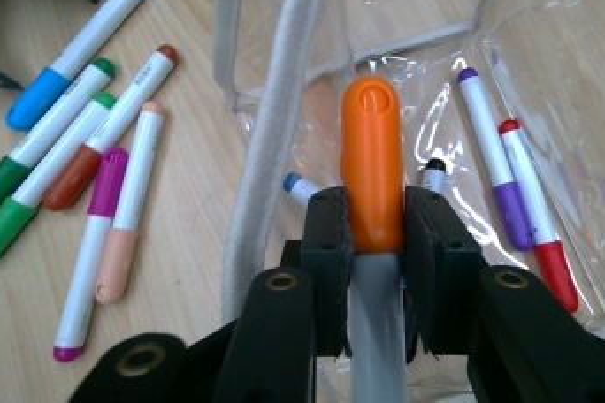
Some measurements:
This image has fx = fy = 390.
How broad is the orange marker @ (370, 128)? (in cm) Answer: 2.0cm
In terms of distance to the camera, which is greater: the orange marker @ (370, 128) or the purple pen @ (506, 188)? Answer: The purple pen
What is the distance between the purple pen @ (506, 188) and the orange-capped white marker @ (122, 232), measured point to point? (in cm) Answer: 25.2cm
camera to the orange-capped white marker @ (122, 232) distance pls
(in cm) Answer: 24.1cm
